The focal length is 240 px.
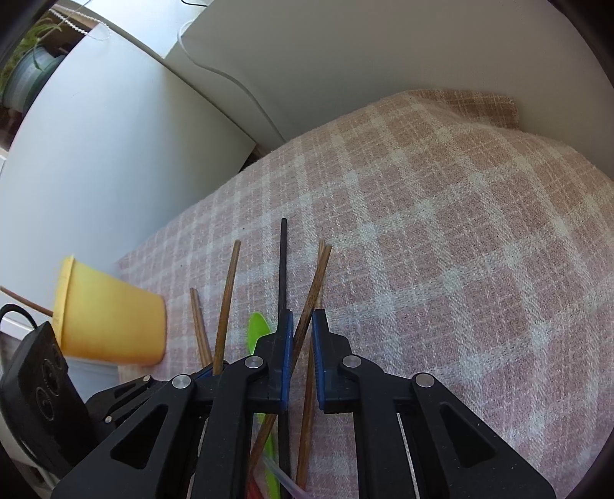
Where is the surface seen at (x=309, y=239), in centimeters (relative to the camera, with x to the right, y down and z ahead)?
(0.4, -1.1, 16.7)

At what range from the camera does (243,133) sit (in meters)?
0.490

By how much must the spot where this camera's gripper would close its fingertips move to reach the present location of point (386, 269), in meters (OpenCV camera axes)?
(0.047, -0.028, 0.000)

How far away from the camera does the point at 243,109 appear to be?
38.5cm

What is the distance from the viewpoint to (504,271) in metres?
0.089

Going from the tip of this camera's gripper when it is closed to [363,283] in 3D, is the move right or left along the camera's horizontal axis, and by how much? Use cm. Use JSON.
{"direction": "right", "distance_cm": 3.4}

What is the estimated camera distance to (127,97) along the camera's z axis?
275mm

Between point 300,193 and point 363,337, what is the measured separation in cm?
12.1

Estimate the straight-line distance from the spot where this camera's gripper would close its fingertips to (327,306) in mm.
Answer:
20

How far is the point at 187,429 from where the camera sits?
0.051 m

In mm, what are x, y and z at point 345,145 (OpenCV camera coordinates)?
(35, -92, 181)

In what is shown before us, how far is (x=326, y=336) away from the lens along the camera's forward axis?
0.319ft

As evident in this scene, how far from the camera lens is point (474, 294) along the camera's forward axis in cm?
9.6

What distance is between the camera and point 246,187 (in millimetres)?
235

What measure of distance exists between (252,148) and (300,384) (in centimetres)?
53.0

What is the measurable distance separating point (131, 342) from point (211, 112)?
0.458m

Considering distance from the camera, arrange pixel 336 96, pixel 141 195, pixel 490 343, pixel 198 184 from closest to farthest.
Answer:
pixel 490 343, pixel 336 96, pixel 141 195, pixel 198 184

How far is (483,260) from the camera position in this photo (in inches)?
3.88

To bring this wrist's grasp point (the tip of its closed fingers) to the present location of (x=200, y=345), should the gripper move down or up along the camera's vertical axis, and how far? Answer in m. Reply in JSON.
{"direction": "down", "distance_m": 0.045}

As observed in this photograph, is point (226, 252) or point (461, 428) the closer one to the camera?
point (461, 428)

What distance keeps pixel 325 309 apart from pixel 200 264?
153mm

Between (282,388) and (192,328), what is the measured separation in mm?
172

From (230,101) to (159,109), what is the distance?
0.478 feet

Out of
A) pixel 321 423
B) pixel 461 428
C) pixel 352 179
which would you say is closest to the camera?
pixel 461 428

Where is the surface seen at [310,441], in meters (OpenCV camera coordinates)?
(0.005, 0.116, 0.114)

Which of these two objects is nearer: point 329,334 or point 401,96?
point 329,334
